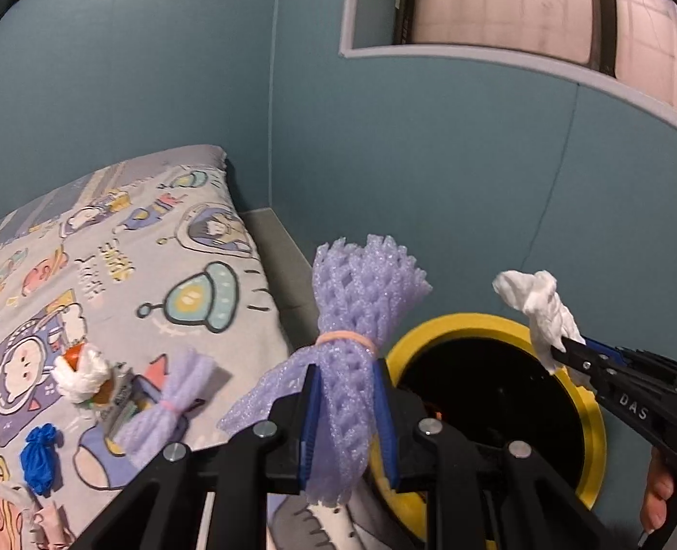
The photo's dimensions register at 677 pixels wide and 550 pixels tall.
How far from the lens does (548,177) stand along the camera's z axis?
1.041 feet

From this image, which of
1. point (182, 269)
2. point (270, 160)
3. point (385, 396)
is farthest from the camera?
point (270, 160)

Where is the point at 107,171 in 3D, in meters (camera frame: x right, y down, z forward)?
(-1.096, -0.519, 1.032)

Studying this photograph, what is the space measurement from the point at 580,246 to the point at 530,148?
15.3cm

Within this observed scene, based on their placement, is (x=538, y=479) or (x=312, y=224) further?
(x=312, y=224)

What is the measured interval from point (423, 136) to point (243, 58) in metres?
1.244

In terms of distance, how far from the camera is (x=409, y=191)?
609 mm

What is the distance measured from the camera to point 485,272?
1.529 feet

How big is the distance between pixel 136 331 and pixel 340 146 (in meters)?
0.733

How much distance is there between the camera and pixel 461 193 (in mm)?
477

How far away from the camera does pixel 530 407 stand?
0.299m

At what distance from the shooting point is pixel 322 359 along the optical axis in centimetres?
11.5

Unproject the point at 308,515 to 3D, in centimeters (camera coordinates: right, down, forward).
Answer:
(-2.7, 20.5, 19.3)

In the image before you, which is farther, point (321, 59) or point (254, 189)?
point (254, 189)

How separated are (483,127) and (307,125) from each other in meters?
0.785

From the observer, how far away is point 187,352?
0.959ft

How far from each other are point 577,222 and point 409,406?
1.233 feet

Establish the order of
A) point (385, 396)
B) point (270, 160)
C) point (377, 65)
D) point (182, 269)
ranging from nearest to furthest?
1. point (385, 396)
2. point (182, 269)
3. point (377, 65)
4. point (270, 160)

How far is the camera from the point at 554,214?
0.323 meters

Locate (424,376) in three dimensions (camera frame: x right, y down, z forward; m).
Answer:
(0.096, 0.112, 0.308)

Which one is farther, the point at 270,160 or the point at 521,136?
the point at 270,160

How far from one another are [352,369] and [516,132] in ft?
1.395

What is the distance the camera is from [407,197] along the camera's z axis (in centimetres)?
61.6
